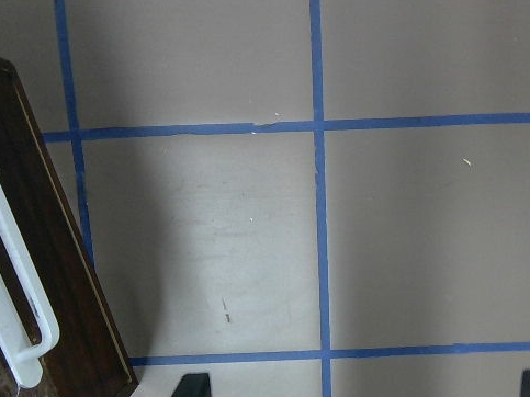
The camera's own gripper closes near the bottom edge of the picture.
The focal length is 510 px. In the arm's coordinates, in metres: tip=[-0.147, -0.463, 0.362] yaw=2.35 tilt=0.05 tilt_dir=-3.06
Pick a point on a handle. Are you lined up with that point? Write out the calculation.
Handle: pixel (23, 354)
Where the gripper would land: (336, 237)
Gap right in the picture ~ -0.224 m
Gap up in the picture ~ -0.056 m
Picture right, in the arm's axes = (cos(yaw), sin(yaw)) = (cos(2.35), sin(2.35)) = (-0.703, 0.711)
Picture up, in the arm's axes = (-sin(yaw), cos(yaw)) = (-0.711, -0.703)
Move = gap right * picture right + gap up * picture up = -0.224 * (-0.703, 0.711) + (-0.056) * (-0.711, -0.703) = (0.197, -0.120) m
Goal = tip + move = (-0.147, -0.463) + (0.197, -0.120) = (0.050, -0.583) m
Distance to move = sqrt(0.197**2 + (-0.120)**2) = 0.231 m
Lined up (within 0.02 m)? 0.231 >= 0.02, so no
